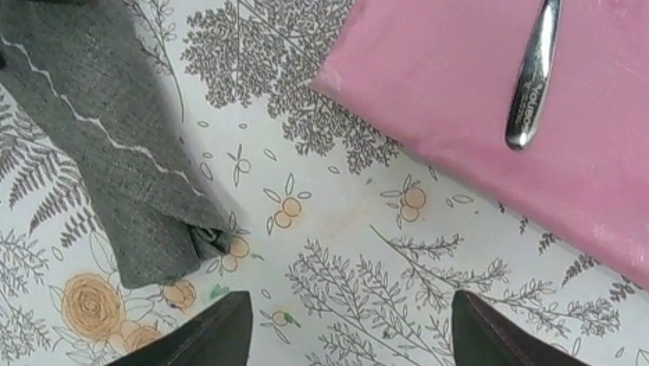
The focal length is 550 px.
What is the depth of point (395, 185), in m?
0.26
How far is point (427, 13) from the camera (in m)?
0.23
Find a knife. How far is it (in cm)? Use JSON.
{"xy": [528, 99], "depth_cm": 23.2}
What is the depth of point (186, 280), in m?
0.29
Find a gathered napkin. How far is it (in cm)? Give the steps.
Location: (78, 74)
Edges: (28, 113), (148, 64)
Apparent span = sqrt((148 - 28)**2 + (113 - 64)**2) = 130 px
Real span ~ 6.3 cm
Depth = focal length * real span / apparent span = 550 * 6.3 / 130 = 26.7 cm
